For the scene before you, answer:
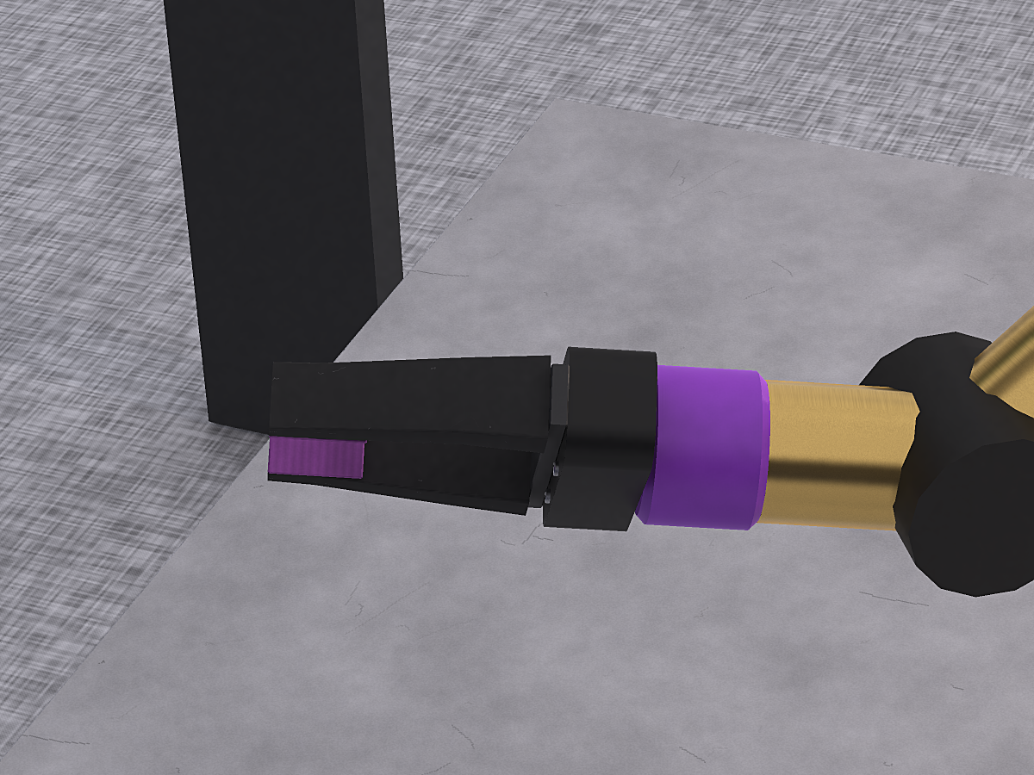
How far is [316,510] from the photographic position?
5.257 ft

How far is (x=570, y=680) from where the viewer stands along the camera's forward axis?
149.3 cm

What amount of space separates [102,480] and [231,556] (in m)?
1.222

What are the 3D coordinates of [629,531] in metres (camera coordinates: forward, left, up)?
(1.579, -0.049, -0.063)

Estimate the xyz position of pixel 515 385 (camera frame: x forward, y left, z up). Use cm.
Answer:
(117.6, 0.0, 0.1)

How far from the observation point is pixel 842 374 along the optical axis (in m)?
1.675

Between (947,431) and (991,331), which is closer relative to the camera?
(947,431)

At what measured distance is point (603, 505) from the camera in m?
1.221

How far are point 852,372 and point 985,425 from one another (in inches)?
19.07

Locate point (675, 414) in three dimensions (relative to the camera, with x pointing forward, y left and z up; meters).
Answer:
(1.198, -0.052, -0.009)

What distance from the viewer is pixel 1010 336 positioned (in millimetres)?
1219

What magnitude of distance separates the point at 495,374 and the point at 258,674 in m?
0.365

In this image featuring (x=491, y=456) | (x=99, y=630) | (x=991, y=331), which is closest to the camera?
(x=491, y=456)

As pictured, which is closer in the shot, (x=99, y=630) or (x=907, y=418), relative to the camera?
(x=907, y=418)

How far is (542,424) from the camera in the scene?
117.1cm

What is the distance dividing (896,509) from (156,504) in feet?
5.248

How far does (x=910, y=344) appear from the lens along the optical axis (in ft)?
4.059

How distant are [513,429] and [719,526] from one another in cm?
8.9

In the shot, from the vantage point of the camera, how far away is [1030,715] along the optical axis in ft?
4.796

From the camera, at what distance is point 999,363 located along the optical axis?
3.977 feet

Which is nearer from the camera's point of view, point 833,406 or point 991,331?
point 833,406

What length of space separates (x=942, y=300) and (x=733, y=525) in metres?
0.534

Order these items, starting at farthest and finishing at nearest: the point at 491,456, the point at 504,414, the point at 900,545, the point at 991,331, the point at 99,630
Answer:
the point at 99,630, the point at 991,331, the point at 900,545, the point at 491,456, the point at 504,414
